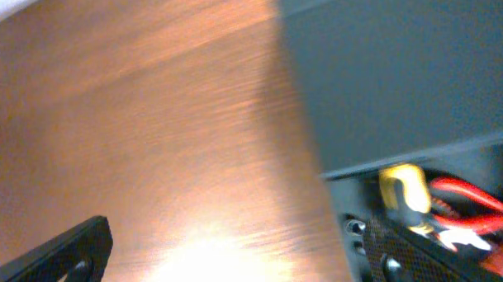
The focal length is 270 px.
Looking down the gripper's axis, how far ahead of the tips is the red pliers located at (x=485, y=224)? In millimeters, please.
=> The red pliers located at (x=485, y=224) are 115 mm ahead.
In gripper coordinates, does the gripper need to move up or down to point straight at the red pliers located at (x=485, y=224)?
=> In the gripper's own frame, pointing straight at the red pliers located at (x=485, y=224) requires the gripper to move down.
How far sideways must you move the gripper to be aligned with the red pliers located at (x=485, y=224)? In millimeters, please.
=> Close to 229 mm to the right.
